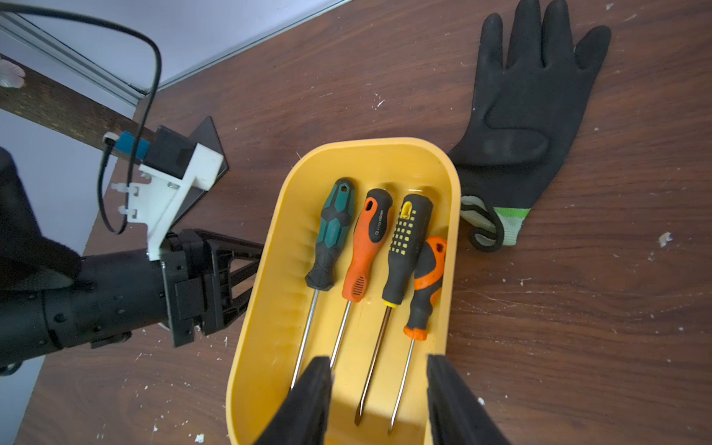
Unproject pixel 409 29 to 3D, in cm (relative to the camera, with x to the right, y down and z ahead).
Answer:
(7.0, -23.4, 33.3)

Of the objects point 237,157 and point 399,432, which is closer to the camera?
point 399,432

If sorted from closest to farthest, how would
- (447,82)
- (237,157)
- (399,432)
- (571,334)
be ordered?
(571,334) → (399,432) → (447,82) → (237,157)

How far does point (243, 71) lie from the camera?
19.79 inches

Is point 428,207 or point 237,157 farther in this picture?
point 237,157

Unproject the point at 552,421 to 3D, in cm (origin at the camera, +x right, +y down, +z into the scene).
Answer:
(13.4, 12.6, 16.6)

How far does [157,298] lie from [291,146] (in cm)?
24.1

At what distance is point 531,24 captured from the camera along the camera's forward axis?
234 mm

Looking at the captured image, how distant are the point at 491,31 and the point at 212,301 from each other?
1.130ft

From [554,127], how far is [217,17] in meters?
0.564

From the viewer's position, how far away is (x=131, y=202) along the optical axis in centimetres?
20.4

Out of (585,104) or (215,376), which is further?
(215,376)

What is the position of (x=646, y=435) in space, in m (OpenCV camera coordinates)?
(0.176, 0.121, 0.145)

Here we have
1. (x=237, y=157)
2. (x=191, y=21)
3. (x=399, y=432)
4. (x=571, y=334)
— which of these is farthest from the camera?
(x=191, y=21)

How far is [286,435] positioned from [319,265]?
0.653ft

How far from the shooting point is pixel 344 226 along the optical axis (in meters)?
0.260

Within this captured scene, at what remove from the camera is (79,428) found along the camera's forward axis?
0.408 meters

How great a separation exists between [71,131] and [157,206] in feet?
0.800

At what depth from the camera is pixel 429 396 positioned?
0.093 meters

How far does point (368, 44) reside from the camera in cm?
36.2

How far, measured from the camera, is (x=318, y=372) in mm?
80

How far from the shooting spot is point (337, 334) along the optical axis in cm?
25.2

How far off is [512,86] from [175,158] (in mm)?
291
